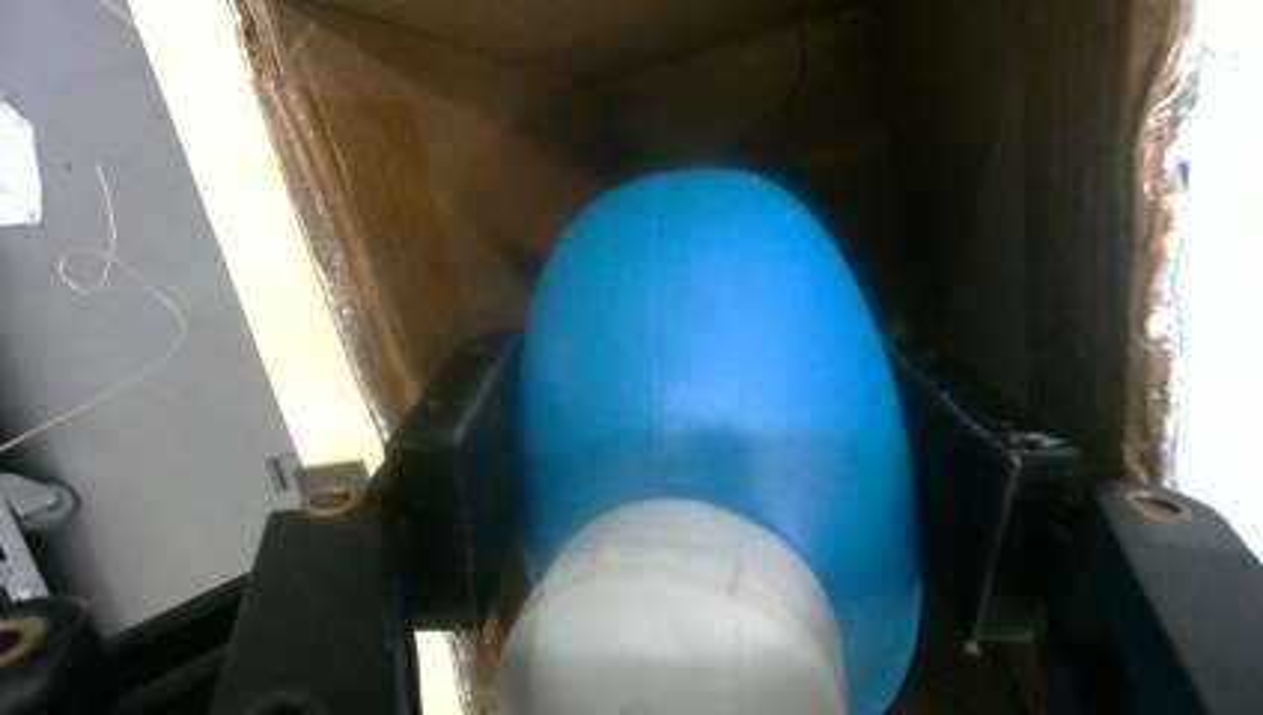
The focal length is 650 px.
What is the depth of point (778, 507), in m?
0.074
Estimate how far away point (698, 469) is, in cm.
7.5
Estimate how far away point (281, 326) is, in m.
0.315
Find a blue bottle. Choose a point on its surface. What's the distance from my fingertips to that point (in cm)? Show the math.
Where the fingertips would meet: at (687, 400), depth ≈ 11.4 cm
Blue bottle: at (707, 388), depth ≈ 7.7 cm
Ahead = object depth − fingertip depth = 7.7 − 11.4 = -3.7 cm
Right of the fingertips ≈ -0.1 cm
Down from the fingertips ≈ -0.4 cm
Straight-line distance = √(ahead² + right² + down²) = √((-3.7)² + (-0.1)² + (-0.4)²) = 3.7 cm
